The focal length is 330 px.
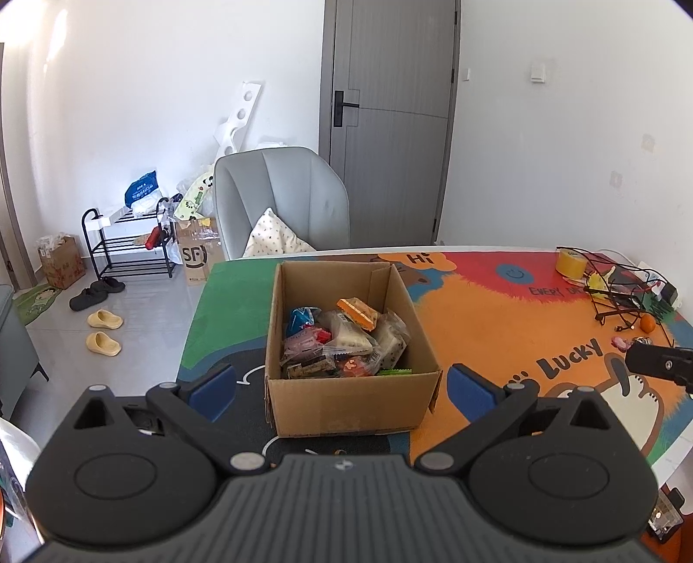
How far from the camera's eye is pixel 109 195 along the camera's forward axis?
5.491ft

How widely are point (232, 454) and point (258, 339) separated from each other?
1.241 feet

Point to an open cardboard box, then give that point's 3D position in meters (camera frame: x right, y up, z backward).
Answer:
[346,407], at (0.001, -0.108, -0.264)

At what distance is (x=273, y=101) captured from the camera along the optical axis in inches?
63.77

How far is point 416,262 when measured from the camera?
64.3 cm

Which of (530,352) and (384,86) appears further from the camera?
(384,86)

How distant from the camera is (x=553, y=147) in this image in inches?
40.83

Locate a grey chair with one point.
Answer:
(281,203)

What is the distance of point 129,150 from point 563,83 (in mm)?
2310

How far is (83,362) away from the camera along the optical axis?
1.161m

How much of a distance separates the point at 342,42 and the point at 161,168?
1322 mm

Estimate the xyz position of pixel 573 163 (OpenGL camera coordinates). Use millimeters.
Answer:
(861, 453, -945)

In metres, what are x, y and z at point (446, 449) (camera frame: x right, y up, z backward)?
(0.022, -0.037, -0.063)

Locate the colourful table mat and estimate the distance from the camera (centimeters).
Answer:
(498, 329), 46.4 centimeters

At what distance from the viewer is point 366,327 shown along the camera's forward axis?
0.344 m

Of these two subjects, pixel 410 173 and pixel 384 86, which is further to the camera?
pixel 410 173

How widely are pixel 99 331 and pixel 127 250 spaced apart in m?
0.780

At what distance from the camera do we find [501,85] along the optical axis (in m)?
1.277

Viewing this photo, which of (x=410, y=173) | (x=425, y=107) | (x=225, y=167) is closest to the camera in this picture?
(x=225, y=167)

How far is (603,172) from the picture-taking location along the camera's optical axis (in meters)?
0.806

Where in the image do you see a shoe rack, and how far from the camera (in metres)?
[129,242], 1.813 metres
